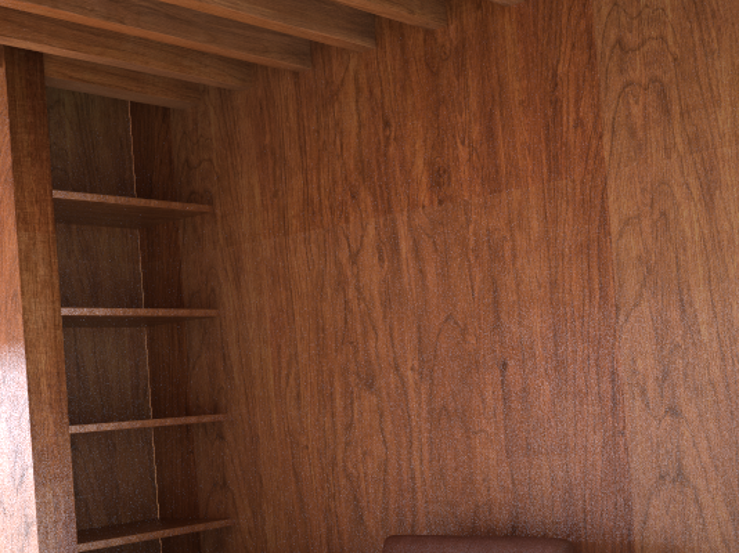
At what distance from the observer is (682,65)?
3329mm

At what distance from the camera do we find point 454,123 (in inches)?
149

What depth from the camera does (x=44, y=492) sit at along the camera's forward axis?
375cm

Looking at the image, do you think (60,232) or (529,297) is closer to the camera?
(529,297)

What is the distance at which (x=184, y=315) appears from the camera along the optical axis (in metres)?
4.30

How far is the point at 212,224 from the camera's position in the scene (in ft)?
14.7

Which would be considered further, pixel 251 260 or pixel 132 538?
pixel 251 260

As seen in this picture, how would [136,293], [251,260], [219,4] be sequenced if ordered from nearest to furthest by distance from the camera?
[219,4]
[251,260]
[136,293]

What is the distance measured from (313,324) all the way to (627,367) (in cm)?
117

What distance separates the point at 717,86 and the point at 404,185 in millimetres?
1043

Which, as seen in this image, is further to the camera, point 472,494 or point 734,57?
point 472,494

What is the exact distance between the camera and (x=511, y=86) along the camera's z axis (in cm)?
367

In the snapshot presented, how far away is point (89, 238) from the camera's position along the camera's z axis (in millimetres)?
4545

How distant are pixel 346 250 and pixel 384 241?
0.16 m

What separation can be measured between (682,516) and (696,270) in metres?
0.66

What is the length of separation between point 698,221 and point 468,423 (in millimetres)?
930

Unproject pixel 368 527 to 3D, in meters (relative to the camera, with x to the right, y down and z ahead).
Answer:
(0.00, 0.82, 3.96)

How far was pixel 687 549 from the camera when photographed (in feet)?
10.7

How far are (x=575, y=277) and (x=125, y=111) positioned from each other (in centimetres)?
207

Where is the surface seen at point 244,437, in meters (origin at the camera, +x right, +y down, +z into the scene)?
(-0.45, 0.57, 4.34)

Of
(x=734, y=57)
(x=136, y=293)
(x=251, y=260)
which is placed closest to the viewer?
(x=734, y=57)

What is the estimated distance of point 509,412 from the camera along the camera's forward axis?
11.9ft

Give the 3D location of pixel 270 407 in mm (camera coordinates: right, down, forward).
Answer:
(-346, 457, 4259)
